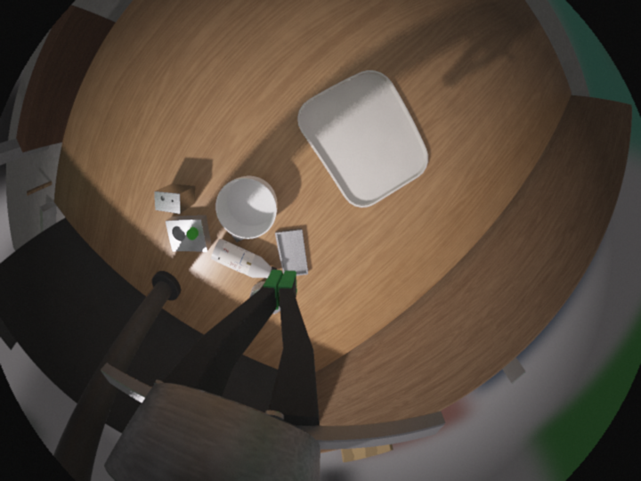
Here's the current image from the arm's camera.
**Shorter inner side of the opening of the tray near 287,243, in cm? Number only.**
4.9

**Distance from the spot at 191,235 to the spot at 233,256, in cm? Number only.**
9.9

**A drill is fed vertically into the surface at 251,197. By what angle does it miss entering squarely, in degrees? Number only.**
0

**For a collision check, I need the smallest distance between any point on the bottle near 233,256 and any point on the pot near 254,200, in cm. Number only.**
4.0

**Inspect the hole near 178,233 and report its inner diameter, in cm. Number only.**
3.7

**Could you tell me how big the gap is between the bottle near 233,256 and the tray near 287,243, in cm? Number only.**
1.1

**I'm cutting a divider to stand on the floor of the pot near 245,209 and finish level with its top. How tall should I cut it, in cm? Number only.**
4.7

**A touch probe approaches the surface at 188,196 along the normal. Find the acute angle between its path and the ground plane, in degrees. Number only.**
0

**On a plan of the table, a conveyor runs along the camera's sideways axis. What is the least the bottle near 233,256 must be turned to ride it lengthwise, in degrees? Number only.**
29

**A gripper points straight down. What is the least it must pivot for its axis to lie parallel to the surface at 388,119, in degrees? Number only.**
90

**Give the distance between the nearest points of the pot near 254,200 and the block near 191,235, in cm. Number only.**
5.1

